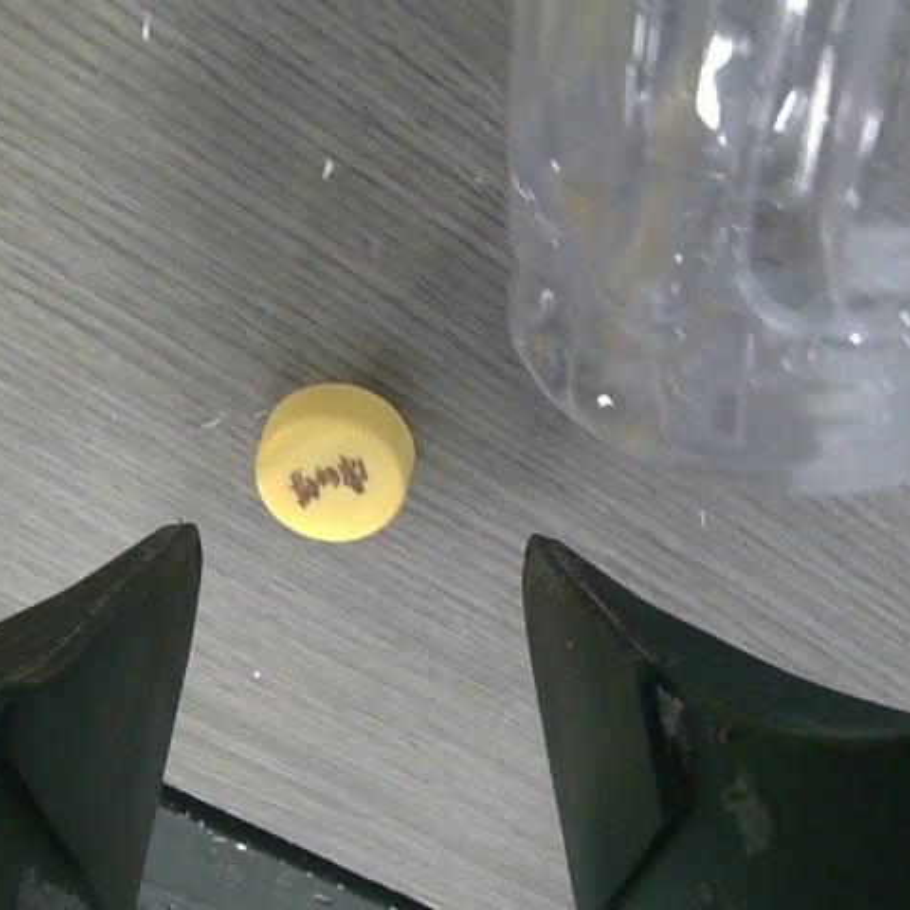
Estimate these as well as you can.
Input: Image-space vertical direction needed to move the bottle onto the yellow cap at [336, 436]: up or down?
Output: Down.
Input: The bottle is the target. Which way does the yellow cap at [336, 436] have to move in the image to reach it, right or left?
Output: Right.
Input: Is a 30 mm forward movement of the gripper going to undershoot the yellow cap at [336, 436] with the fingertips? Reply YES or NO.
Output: NO.
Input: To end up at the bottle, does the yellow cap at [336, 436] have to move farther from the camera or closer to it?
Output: Closer.
